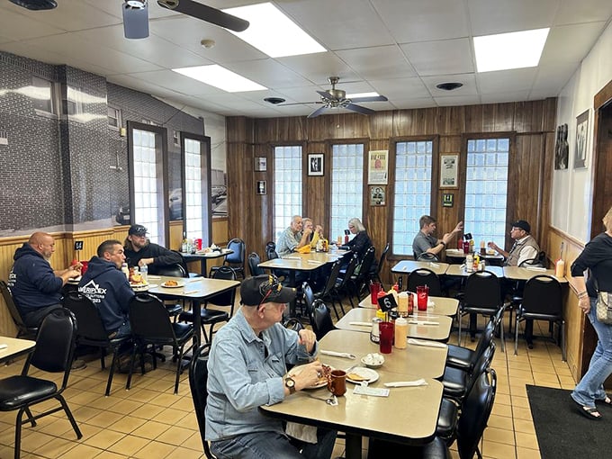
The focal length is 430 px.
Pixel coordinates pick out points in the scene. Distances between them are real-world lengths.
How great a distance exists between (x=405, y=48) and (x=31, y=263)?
12.9ft

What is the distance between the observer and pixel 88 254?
5.04 m

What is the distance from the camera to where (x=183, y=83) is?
215 inches

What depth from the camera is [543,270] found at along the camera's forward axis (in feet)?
16.7

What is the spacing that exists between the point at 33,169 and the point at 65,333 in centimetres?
257

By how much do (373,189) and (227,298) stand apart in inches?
152

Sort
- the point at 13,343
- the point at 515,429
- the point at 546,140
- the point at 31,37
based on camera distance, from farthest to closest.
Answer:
the point at 546,140 → the point at 31,37 → the point at 515,429 → the point at 13,343

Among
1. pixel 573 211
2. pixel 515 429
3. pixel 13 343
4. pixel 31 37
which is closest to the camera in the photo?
pixel 13 343

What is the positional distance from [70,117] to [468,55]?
4.25 m

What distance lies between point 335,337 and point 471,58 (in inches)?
129

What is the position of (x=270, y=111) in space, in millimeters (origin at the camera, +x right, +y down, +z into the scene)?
(-606, -2019, 7410)

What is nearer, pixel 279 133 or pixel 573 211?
pixel 573 211

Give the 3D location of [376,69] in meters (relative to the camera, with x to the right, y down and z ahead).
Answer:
(0.78, -1.77, 4.82)

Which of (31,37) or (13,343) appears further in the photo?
(31,37)

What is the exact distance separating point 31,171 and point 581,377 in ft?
18.3

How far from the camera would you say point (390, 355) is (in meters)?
2.34

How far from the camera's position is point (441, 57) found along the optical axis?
4348mm

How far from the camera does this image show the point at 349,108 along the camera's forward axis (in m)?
5.52

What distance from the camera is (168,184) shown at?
6484 millimetres

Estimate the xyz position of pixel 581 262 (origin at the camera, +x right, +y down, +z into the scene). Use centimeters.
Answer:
(197, 23, 310)

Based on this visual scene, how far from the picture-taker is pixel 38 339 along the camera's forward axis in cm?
284

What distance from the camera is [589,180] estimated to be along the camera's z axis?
3904 millimetres

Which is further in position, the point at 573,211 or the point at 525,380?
the point at 573,211
